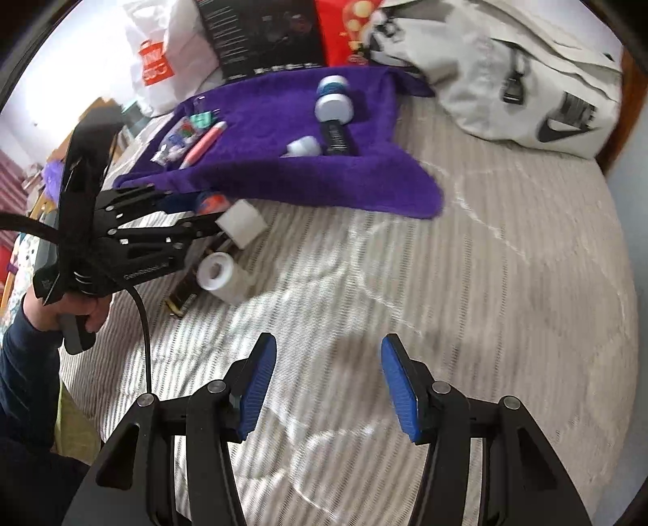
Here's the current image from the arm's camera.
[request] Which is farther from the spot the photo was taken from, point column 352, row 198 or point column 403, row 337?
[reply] Point column 352, row 198 is farther.
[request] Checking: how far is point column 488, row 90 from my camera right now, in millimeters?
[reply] Somewhere near 150 millimeters.
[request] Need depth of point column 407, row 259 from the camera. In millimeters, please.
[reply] The camera is 172 millimeters from point column 407, row 259.
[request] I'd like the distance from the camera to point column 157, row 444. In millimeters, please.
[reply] 49 millimeters from the camera.
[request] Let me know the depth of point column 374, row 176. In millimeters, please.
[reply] Estimated at 167 millimeters.
